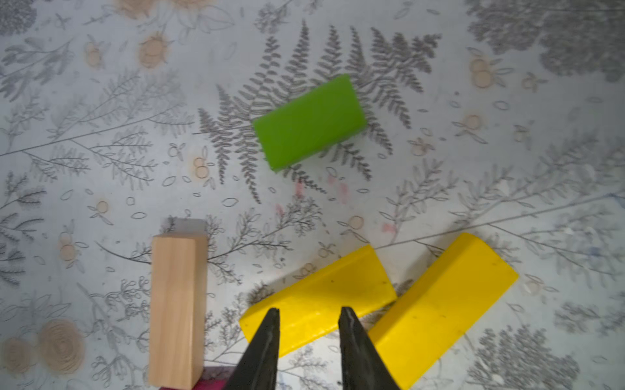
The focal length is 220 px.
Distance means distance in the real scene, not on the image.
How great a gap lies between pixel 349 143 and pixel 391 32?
0.07 metres

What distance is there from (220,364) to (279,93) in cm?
17.6

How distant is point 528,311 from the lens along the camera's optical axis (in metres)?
0.13

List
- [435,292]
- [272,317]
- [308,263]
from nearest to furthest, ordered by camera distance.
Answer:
[272,317]
[435,292]
[308,263]

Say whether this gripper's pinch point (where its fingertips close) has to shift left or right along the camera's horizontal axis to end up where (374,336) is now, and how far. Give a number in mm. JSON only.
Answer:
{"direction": "right", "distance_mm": 38}

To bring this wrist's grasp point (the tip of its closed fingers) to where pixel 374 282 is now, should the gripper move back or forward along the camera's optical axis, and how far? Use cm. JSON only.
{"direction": "forward", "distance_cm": 3.1}

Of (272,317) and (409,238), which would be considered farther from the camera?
(409,238)

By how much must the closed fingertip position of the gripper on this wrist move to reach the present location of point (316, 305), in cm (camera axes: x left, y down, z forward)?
(-0.3, 1.0, 3.4)

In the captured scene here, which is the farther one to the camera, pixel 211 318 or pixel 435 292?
pixel 211 318

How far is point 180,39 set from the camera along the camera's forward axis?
0.489ft

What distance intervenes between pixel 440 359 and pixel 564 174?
126 millimetres

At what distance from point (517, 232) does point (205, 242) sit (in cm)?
19.5

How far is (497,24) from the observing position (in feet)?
0.42

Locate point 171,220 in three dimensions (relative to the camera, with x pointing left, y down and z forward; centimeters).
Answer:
(9.6, 1.6, 15.2)

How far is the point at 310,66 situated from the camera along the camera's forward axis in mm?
142

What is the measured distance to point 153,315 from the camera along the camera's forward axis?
139 mm

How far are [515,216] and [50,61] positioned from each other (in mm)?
327

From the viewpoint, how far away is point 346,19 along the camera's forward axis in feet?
0.46

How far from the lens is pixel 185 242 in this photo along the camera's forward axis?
13.7cm

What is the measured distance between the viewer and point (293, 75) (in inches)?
5.64

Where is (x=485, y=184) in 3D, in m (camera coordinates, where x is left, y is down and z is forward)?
(-0.106, -0.006, 0.131)

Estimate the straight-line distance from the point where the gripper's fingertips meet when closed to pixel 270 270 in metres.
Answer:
0.06

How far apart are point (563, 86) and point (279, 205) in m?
0.18

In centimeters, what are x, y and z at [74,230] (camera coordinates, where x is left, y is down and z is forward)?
(17.1, 2.4, 15.9)

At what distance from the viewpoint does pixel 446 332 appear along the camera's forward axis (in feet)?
0.40

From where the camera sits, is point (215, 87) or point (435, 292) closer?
point (435, 292)

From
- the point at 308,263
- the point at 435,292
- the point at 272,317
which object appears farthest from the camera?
the point at 308,263
